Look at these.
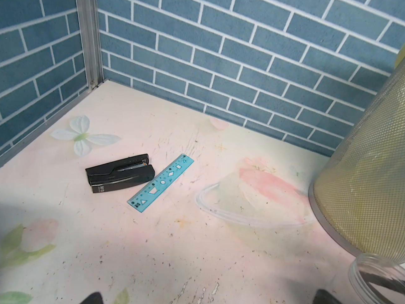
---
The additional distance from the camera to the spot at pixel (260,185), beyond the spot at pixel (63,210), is 138 millimeters.
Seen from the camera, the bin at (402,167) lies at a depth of 306 millimeters.
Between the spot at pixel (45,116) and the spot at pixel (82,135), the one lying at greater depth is the spot at pixel (45,116).
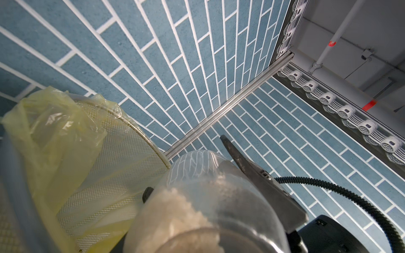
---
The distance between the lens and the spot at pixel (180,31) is 310 millimeters.
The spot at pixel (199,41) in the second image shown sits 356 millimeters from the camera.
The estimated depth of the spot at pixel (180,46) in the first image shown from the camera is 525 millimeters.
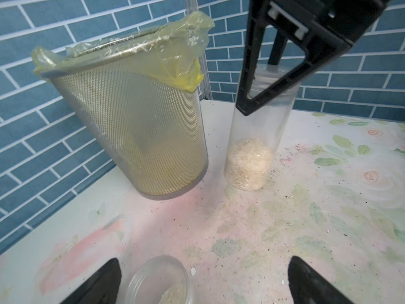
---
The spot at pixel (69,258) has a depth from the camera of 332 millimeters.
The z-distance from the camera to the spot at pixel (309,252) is 259 millimeters.
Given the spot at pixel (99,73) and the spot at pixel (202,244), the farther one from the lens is the spot at pixel (202,244).
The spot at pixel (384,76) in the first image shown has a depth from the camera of 500 millimeters.
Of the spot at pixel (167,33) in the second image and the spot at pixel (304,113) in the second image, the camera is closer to the spot at pixel (167,33) in the second image.
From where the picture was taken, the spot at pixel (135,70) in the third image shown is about 235 millimeters away.
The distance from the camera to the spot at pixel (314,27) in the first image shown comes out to 465 millimeters.
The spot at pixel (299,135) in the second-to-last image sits 590 millimeters from the camera.
